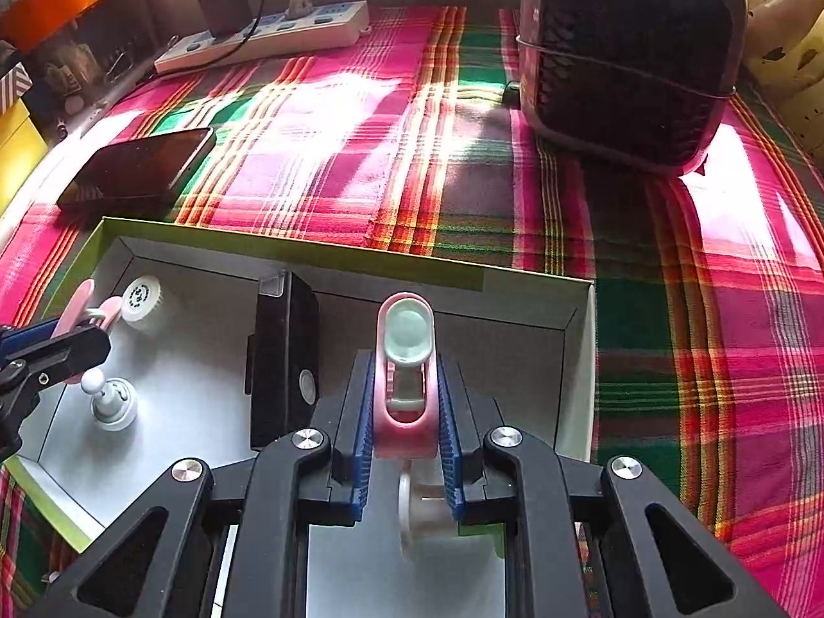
Cutting the print down the middle and keeping only the right piece, would you still have most of the plaid cloth at x=690, y=294? Return JSON.
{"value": "yes"}
Is the plaid cloth at x=690, y=294 closer to the image's right edge than to its left edge? Return JSON.
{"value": "yes"}
